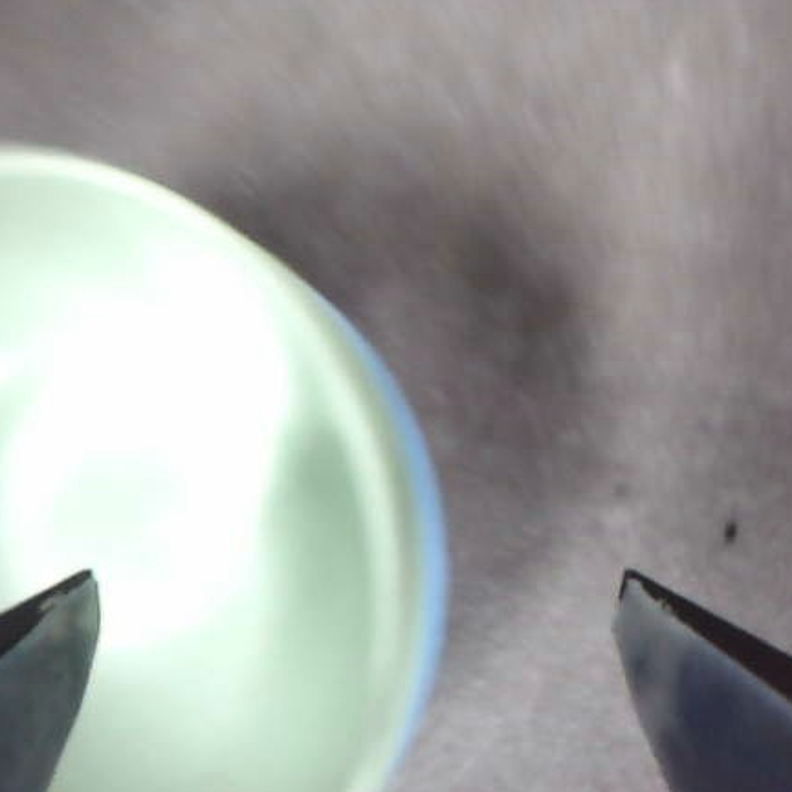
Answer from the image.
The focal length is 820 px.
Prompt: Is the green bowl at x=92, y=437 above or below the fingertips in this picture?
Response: above

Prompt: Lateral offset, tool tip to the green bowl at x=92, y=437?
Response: left by 6.7 centimetres

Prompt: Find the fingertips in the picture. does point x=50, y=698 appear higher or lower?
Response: lower

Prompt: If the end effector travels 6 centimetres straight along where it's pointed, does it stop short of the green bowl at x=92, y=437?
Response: yep

